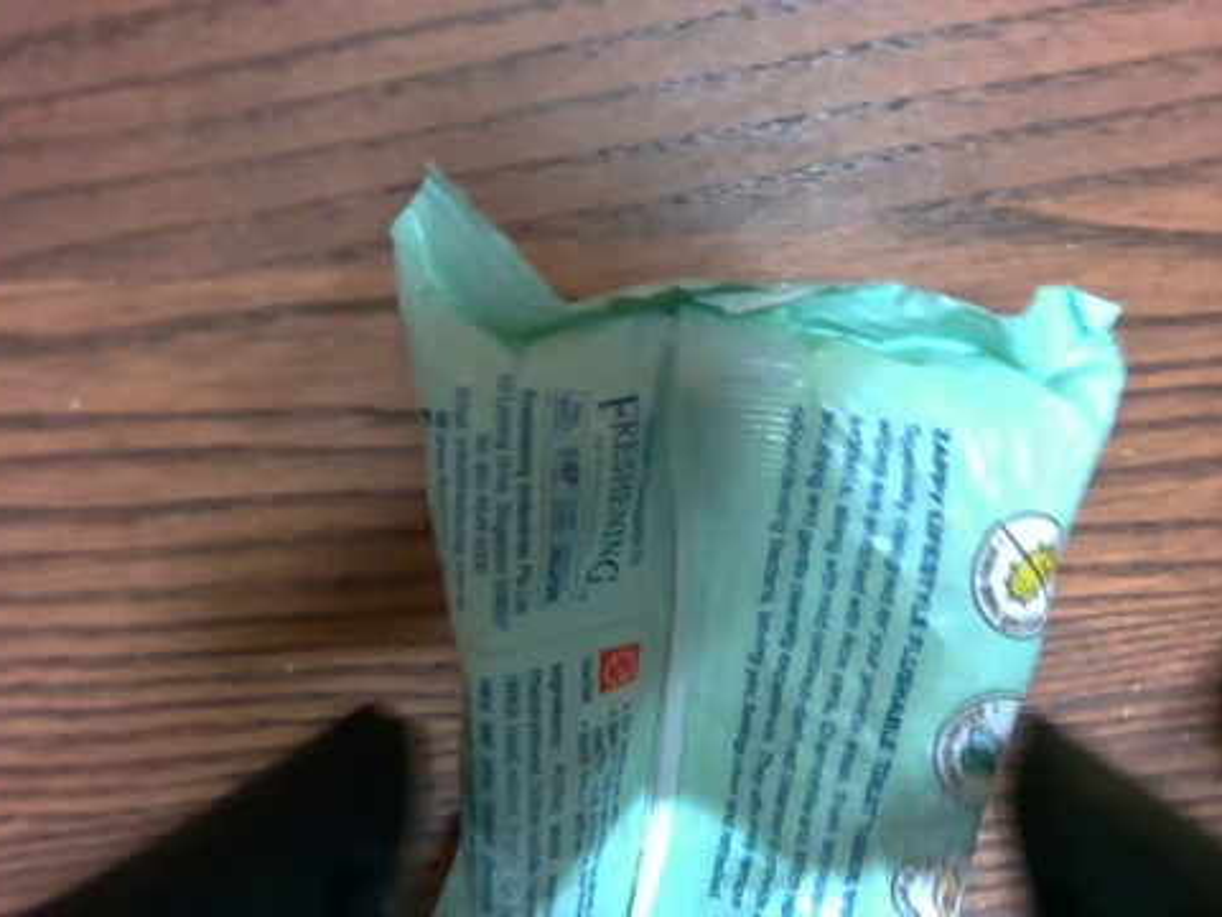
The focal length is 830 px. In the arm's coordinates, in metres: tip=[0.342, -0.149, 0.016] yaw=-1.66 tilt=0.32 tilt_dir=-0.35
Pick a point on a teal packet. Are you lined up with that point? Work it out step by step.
Teal packet: pixel (759, 472)
Where the gripper would land: (695, 753)
Gap right in the picture ≈ 0.006 m
Gap up in the picture ≈ 0.035 m
Picture right, in the arm's axes = (cos(yaw), sin(yaw)) = (cos(-1.66), sin(-1.66)) = (-0.089, -0.996)
Picture up, in the arm's axes = (-sin(yaw), cos(yaw)) = (0.996, -0.089)
Move = gap right · picture right + gap up · picture up = 0.006 · (-0.089, -0.996) + 0.035 · (0.996, -0.089) = (0.034, -0.009) m
Goal = tip + move = (0.342, -0.149) + (0.034, -0.009) = (0.376, -0.158) m
Distance to move = √(0.034² + (-0.009)²) = 0.035 m
Lined up (within 0.02 m)? 0.035 ≥ 0.02, so no
